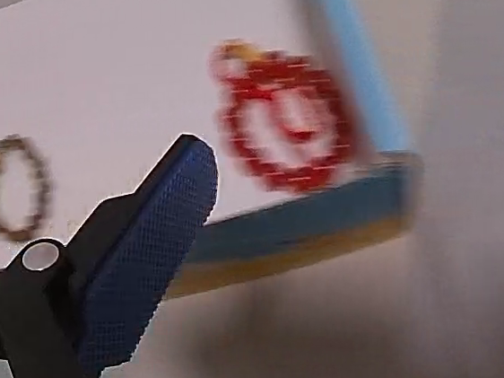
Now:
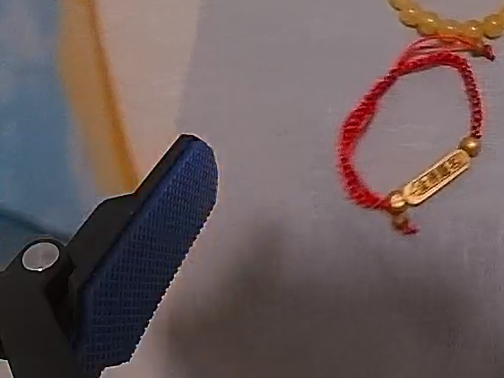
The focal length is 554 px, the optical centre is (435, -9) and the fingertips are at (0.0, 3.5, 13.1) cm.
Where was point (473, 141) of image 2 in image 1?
out of view
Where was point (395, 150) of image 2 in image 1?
out of view
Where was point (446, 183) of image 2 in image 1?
out of view
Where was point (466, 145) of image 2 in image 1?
out of view
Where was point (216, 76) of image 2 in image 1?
[453, 80]
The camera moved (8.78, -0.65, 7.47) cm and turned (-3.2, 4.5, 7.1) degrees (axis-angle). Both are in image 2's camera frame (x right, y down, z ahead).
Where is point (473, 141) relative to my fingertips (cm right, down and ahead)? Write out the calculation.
Same point in image 1: out of view, so can't triangulate
Estimated depth ≈ 21.1 cm
Right of the camera ≈ 1.5 cm
Down from the camera ≈ 5.9 cm
From the fingertips = (right, down, depth) − fingertips = (1.5, 5.9, 21.1) − (0.0, 3.5, 13.1) = (1.5, 2.4, 8.0) cm
Would the fingertips close on that exact spot? no
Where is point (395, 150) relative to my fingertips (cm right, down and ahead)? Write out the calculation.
Same point in image 1: out of view, so can't triangulate
Estimated depth ≈ 21.3 cm
Right of the camera ≈ -1.6 cm
Down from the camera ≈ 6.3 cm
From the fingertips = (right, down, depth) − fingertips = (-1.6, 6.3, 21.3) − (0.0, 3.5, 13.1) = (-1.6, 2.8, 8.2) cm
Would the fingertips close on that exact spot? no
